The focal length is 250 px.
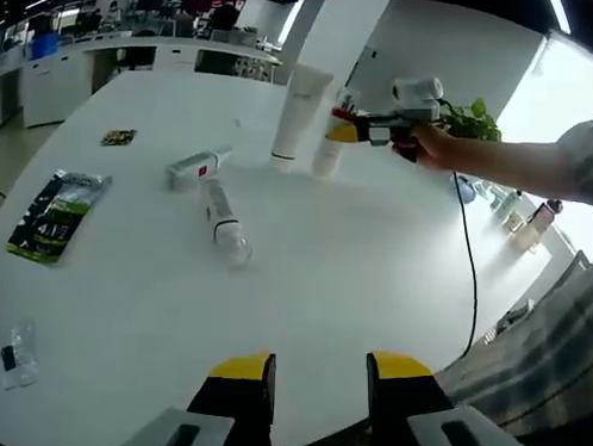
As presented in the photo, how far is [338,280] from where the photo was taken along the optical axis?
11.45 inches

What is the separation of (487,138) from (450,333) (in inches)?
35.28

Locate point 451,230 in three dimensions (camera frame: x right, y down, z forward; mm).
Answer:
(372, 14, 522)

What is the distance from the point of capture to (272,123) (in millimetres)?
609

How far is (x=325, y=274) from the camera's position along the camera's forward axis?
29.1cm

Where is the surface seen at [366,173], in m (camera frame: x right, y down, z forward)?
(0.160, -0.116, 0.561)

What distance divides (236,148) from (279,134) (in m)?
0.107

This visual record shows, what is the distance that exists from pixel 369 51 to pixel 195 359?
388.2cm

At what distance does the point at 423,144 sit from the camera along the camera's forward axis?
35.1 centimetres

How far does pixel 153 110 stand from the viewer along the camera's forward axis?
19.05 inches

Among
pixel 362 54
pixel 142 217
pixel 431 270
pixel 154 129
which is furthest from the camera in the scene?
pixel 362 54

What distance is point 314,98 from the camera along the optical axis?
1.143ft

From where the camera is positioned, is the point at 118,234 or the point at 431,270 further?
the point at 431,270

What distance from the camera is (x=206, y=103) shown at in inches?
23.45

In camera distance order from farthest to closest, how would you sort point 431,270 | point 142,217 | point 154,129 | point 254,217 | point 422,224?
point 422,224
point 154,129
point 431,270
point 254,217
point 142,217

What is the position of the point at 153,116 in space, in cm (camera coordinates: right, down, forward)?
(-32.3, -24.0, 46.0)

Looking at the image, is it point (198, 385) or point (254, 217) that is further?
point (254, 217)

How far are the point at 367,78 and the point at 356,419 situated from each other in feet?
12.074

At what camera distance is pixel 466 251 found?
18.67 inches

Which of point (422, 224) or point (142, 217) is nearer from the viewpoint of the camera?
point (142, 217)

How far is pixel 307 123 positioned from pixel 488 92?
8.126ft

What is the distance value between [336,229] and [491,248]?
52.8 centimetres

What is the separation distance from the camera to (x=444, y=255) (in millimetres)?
422
